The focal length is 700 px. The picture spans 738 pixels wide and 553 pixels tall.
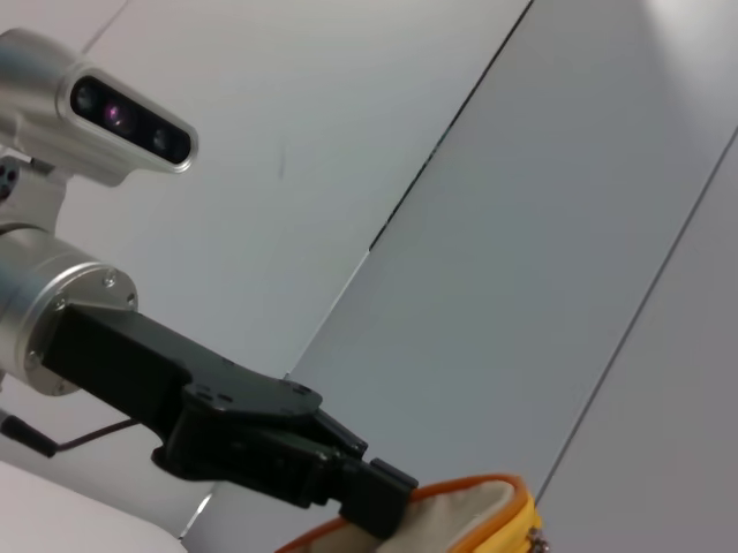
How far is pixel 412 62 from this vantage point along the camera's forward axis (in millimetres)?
964

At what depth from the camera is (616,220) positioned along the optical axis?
0.745m

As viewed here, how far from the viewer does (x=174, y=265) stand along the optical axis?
81.6 cm

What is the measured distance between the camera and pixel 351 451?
25.5cm

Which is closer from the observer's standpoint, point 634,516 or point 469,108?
point 634,516

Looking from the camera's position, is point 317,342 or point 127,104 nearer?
point 127,104

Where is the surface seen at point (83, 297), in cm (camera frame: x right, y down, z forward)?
(-11.4, 0.8, 27.3)

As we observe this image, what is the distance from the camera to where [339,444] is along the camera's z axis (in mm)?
256

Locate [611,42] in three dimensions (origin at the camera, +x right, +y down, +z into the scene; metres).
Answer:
(0.303, -0.305, 0.909)

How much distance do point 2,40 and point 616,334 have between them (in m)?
0.568

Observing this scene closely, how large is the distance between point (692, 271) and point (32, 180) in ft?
1.886

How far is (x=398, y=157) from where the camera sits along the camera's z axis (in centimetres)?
98.0

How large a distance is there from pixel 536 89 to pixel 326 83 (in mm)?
285

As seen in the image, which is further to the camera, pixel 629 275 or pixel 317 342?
pixel 317 342

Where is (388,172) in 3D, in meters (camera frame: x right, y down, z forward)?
(0.016, -0.148, 0.974)

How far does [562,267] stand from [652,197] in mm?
116

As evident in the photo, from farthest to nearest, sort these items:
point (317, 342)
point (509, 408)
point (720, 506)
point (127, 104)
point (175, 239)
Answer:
1. point (317, 342)
2. point (175, 239)
3. point (509, 408)
4. point (720, 506)
5. point (127, 104)

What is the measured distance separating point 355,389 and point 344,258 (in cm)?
20.0

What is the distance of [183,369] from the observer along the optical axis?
0.241 metres

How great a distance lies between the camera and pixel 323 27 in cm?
87.5

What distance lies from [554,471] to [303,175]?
0.476 m

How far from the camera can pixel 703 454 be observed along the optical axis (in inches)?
22.51

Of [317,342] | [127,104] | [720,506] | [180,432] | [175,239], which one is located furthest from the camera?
[317,342]
